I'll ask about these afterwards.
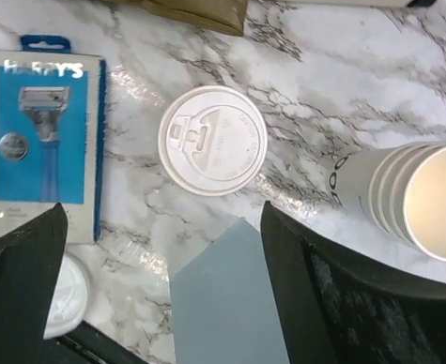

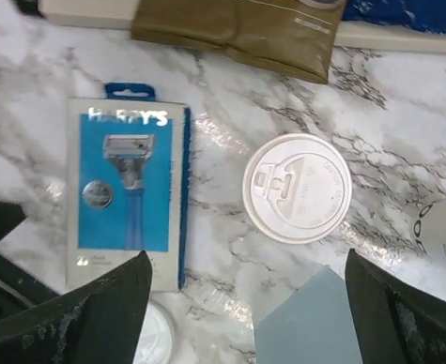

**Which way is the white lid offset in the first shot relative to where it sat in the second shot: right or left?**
Left.

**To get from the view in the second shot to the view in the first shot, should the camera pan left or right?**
Right.

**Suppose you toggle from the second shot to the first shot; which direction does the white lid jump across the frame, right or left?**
Left.

